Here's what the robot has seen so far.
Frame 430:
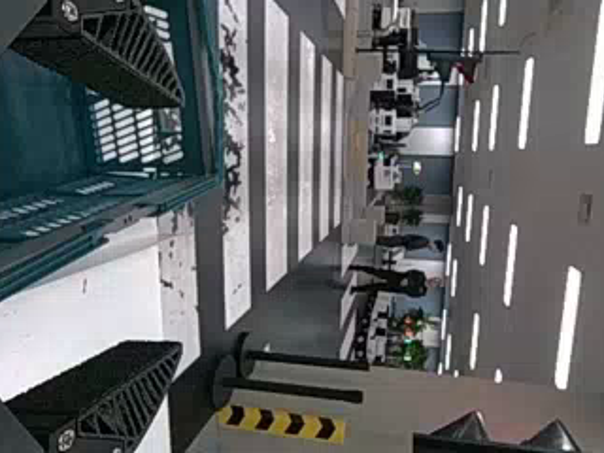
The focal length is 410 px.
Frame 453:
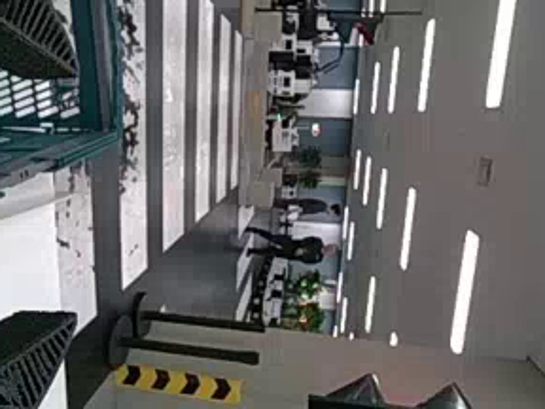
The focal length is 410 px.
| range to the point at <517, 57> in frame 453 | 3.49m |
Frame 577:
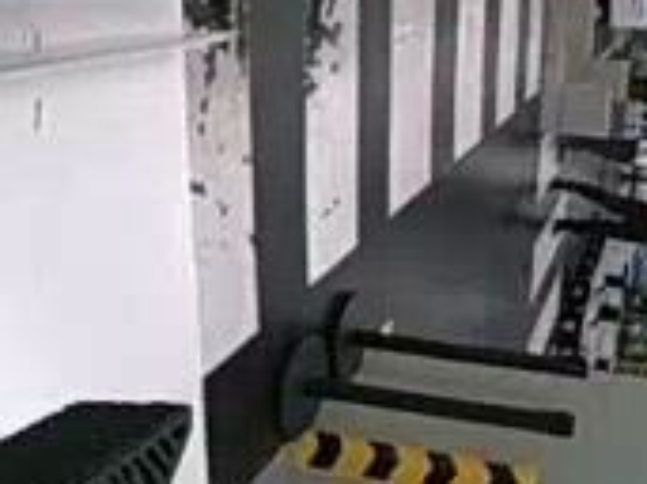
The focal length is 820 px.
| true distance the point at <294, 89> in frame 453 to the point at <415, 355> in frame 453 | 7.28m |
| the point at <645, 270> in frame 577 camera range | 11.00m |
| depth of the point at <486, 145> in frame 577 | 4.79m |
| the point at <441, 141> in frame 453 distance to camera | 5.29m |
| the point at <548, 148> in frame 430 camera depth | 4.66m |
